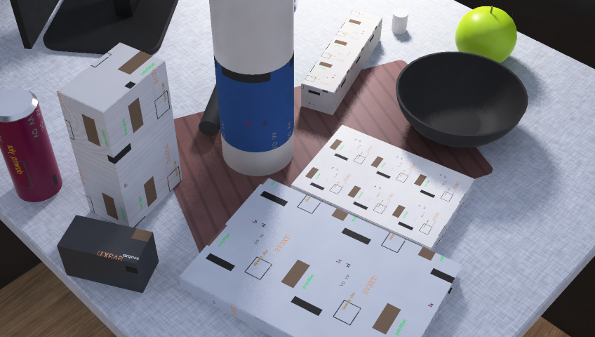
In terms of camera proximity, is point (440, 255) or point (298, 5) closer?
point (440, 255)

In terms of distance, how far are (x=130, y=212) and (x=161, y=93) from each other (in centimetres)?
13.8

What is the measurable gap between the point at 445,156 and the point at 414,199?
0.101 metres

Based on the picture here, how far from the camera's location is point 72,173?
3.080ft

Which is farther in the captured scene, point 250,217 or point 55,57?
point 55,57

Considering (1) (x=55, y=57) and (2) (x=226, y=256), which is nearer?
(2) (x=226, y=256)

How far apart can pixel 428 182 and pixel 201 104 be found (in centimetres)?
32.0

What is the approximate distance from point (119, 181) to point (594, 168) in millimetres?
563

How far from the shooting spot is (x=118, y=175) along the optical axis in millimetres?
811

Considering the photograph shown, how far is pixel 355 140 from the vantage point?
95.5 cm

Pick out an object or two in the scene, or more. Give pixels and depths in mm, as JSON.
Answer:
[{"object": "can", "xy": [27, 147], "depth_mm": 841}, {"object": "box", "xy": [109, 253], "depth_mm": 789}]

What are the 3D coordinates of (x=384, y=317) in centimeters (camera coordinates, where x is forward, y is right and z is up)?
(77.4, 8.6, -14.8)

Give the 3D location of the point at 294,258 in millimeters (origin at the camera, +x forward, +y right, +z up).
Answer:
(826, -3, -95)

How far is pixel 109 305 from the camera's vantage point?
0.807 m

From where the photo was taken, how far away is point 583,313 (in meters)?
1.507

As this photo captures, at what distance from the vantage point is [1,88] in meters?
1.050

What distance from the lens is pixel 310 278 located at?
2.649 ft

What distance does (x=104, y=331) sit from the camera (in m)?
1.574
